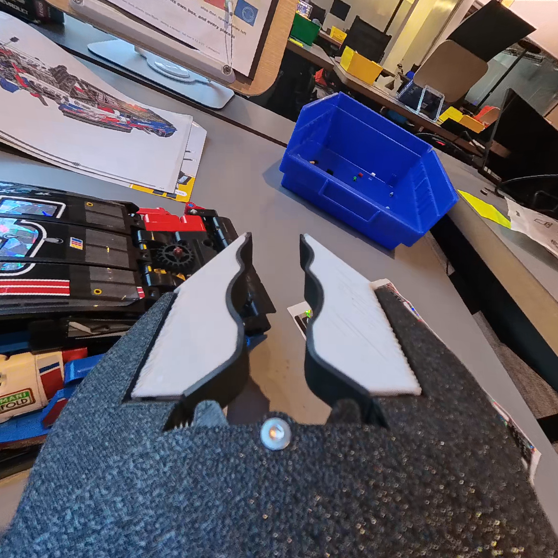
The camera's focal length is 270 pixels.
Is it the case that the blue bin located at (366, 174) is closer to the camera than the spot at pixel (538, 48)? (Y/N) Y
I'd like the distance from the camera to the spot at pixel (40, 2). [millimeters] Reply in plain English. About 377 mm.
How far is the spot at pixel (493, 344) from me, looking through this camera (millimeters)? Reply in plain English. The camera is 362 mm from the spot at pixel (493, 344).
Work out how far the spot at pixel (71, 386) is from the camera's viewpoint. [millimeters] Reply in plain English. The spot at pixel (71, 386) sits about 106 mm away.
What is the distance between the camera and the spot at pixel (208, 139) (millimeters)? Reply in plain English. Its depth is about 376 mm.
Do you think the spot at pixel (403, 414) or the spot at pixel (75, 37) is closer to the camera? Reply in plain English. The spot at pixel (403, 414), it seems.
